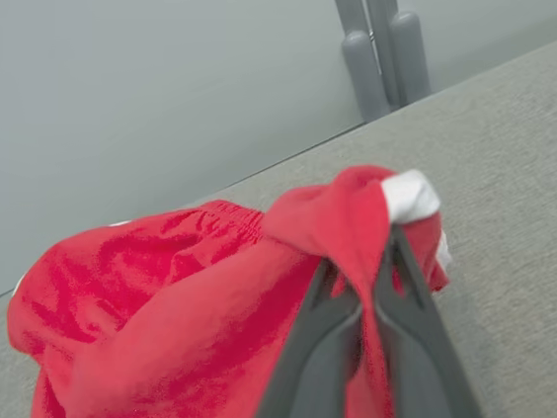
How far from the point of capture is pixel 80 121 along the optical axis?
0.616m

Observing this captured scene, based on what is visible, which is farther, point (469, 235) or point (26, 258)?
point (26, 258)

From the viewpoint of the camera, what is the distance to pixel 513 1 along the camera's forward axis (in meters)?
0.621

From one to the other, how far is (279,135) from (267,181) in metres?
0.357

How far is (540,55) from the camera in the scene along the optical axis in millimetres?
350

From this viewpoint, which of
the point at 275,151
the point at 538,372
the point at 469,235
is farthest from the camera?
the point at 275,151

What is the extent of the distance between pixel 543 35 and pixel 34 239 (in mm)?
806

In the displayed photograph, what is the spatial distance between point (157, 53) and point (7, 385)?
0.377m

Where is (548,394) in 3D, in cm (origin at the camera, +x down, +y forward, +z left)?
(8.9, 21.2, -12.9)

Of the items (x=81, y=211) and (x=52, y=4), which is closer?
(x=52, y=4)

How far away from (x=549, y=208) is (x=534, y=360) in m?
0.092

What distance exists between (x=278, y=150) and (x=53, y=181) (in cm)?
30.0

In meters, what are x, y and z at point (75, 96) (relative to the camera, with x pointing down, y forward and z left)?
(-0.129, 0.590, 0.229)

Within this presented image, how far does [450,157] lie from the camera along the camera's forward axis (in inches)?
12.30

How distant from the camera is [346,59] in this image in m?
0.632

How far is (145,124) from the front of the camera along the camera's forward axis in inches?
25.31

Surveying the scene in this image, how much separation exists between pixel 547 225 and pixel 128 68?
487 millimetres

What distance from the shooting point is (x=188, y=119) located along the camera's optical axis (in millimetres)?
652

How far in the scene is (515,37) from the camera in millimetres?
669

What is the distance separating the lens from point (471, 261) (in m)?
0.262

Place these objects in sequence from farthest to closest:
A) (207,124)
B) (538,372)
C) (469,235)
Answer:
(207,124) > (469,235) > (538,372)

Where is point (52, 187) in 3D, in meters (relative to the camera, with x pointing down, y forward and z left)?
(-0.029, 0.682, 0.293)
